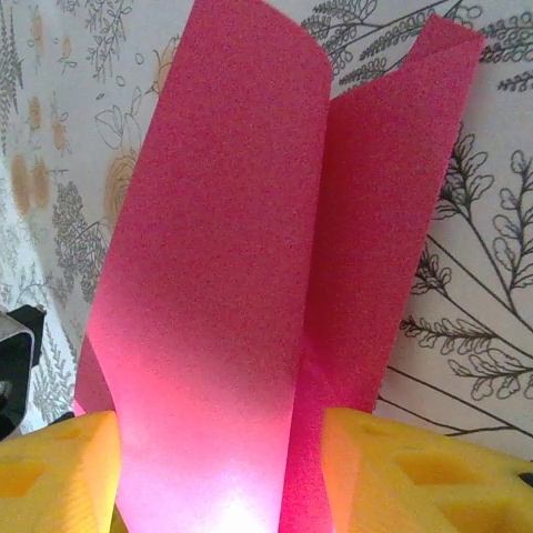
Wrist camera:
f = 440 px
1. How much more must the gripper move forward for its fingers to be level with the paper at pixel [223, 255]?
0.9 cm
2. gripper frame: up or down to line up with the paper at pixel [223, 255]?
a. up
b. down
a
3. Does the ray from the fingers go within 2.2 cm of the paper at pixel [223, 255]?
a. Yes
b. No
b
